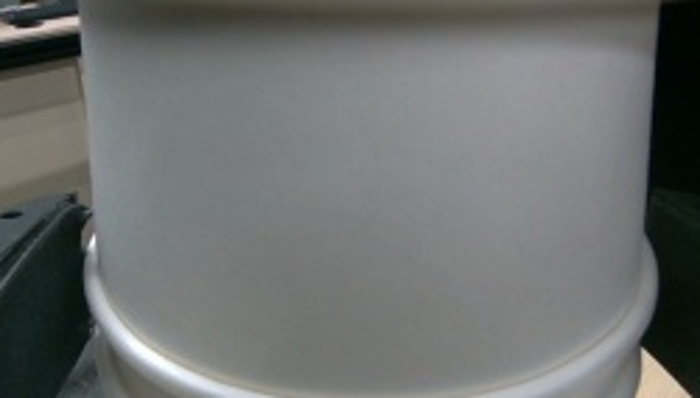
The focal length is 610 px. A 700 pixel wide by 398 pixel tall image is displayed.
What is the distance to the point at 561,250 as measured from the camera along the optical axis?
57 millimetres

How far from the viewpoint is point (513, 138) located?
1.97 inches

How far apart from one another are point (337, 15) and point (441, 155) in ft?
0.045

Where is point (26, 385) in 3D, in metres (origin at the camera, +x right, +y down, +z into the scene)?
(-0.041, 0.024, 0.076)

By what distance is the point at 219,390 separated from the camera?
0.189ft

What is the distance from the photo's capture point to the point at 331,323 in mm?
53

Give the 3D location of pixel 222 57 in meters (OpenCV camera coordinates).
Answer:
(-0.010, -0.011, 0.047)

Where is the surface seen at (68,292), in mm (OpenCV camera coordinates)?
(-41, 14, 87)

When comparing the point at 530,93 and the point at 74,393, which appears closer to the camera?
the point at 530,93

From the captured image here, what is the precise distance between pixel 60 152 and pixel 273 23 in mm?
1512

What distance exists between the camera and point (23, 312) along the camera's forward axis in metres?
0.075

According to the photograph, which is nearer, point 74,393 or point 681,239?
point 681,239

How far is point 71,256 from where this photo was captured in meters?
0.088

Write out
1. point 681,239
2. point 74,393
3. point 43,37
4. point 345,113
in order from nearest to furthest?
point 345,113, point 681,239, point 43,37, point 74,393

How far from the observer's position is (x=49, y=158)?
1377 mm

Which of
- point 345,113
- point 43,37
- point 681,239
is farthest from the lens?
point 43,37

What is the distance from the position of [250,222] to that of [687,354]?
67 mm

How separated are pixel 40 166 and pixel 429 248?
4.961 feet

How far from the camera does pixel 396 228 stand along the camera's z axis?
5.0 centimetres

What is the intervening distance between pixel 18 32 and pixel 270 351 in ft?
4.324

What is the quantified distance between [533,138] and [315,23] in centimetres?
2.0

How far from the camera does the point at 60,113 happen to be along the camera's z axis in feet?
4.447

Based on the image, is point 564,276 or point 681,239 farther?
point 681,239
